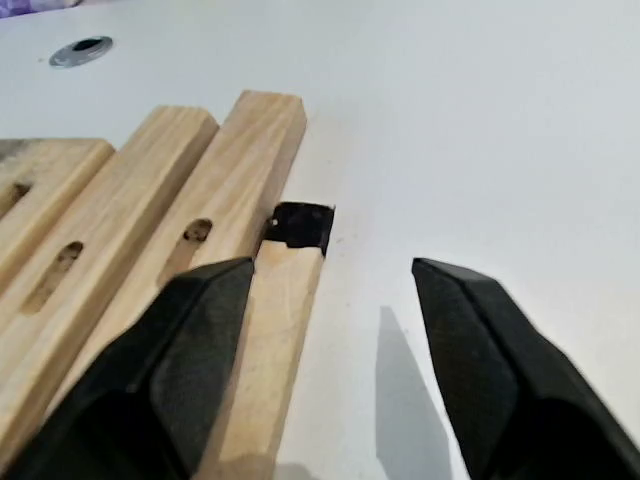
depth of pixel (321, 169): 15.7 centimeters.
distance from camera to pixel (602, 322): 10.4 centimeters.
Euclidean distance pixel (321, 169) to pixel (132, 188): 8.6 centimeters.
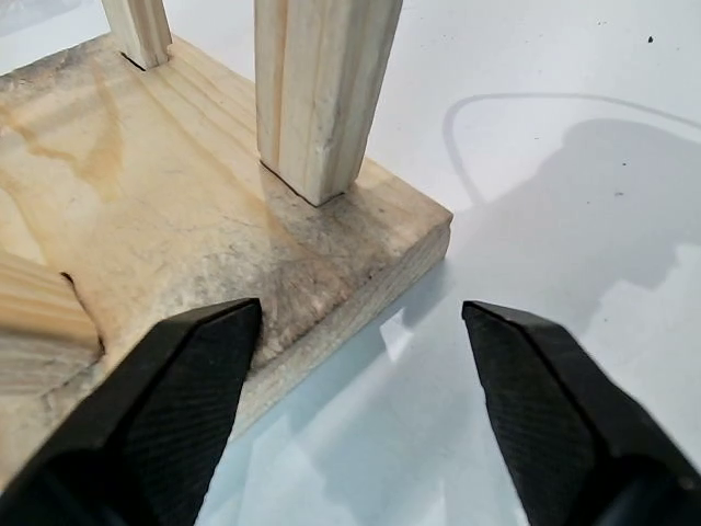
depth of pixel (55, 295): 9.0 centimeters.
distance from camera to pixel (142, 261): 10.5 centimeters.
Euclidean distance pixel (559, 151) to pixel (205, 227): 16.9 centimeters.
